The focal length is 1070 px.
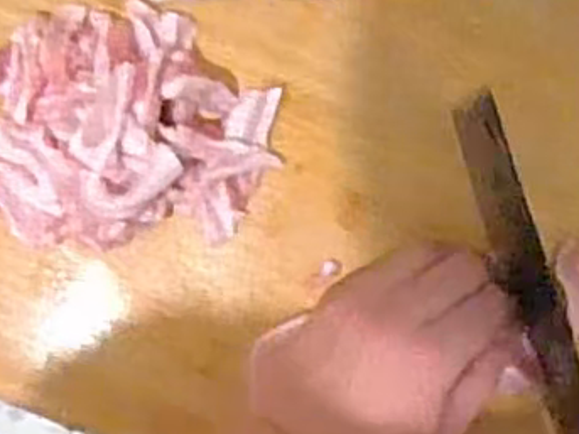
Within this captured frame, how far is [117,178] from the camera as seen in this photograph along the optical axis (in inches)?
20.57

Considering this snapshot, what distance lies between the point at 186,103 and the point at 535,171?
7.42 inches

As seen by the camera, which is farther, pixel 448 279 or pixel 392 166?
pixel 392 166

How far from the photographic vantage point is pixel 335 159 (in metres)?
0.571

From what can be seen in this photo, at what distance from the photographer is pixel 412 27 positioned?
1.838ft

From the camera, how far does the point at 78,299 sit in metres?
0.570

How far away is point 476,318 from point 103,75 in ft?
0.715

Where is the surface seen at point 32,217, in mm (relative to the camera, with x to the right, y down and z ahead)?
(-131, 0, 553)

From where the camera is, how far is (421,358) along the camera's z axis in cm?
51.3

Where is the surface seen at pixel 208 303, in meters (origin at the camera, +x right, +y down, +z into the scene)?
(-0.043, 0.046, 0.572)

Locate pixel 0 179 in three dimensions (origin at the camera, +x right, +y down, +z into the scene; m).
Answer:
(-0.149, -0.019, 0.559)

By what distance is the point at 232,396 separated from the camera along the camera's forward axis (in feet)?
1.869

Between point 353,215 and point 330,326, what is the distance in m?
0.080

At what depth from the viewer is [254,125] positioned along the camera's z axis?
1.844 ft

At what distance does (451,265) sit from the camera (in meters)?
0.516

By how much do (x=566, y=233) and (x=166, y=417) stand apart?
23.4 centimetres

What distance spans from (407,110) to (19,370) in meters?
0.247

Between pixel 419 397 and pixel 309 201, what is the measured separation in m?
0.124

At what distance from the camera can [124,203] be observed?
52.2 centimetres
